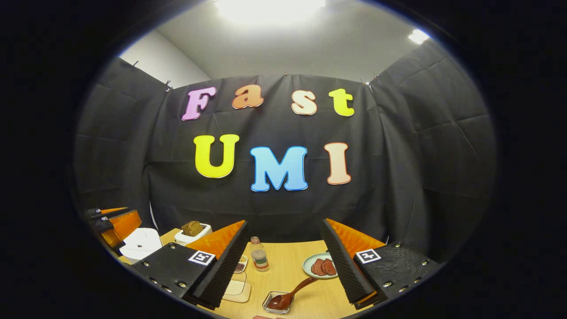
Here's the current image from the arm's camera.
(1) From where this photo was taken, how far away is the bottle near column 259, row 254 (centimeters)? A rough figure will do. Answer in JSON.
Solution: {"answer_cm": 42}
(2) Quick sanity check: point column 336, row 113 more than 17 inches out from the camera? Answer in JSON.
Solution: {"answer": true}
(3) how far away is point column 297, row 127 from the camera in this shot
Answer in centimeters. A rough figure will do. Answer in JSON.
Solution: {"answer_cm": 94}
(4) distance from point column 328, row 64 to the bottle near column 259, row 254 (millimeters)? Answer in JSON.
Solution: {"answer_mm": 2772}
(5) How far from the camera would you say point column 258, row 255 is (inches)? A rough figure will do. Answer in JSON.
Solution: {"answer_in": 16}
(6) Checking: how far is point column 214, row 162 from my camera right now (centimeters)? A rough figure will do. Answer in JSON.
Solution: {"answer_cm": 84}
